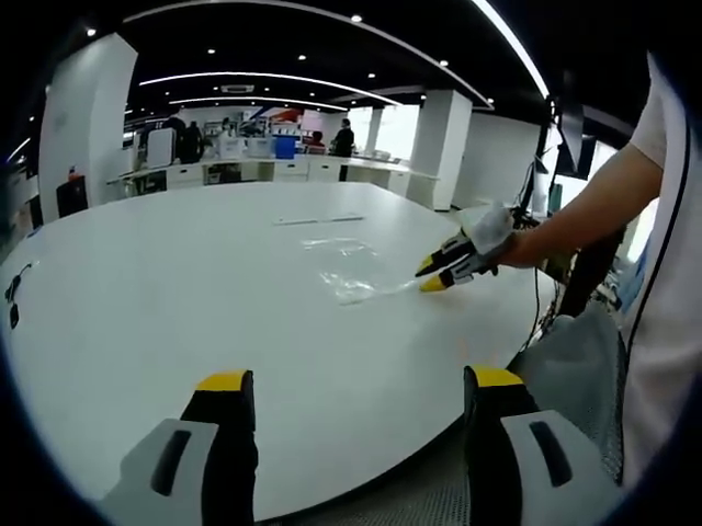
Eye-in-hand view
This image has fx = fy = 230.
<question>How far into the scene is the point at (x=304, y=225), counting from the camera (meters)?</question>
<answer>0.602m</answer>
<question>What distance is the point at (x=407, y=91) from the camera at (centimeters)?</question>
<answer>411.1cm</answer>
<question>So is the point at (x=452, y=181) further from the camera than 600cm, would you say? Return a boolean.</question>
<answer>false</answer>
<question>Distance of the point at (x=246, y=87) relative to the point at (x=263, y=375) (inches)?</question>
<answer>274.4in</answer>
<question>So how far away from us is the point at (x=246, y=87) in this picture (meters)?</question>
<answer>4.324m</answer>
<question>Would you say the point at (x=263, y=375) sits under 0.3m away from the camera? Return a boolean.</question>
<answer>true</answer>
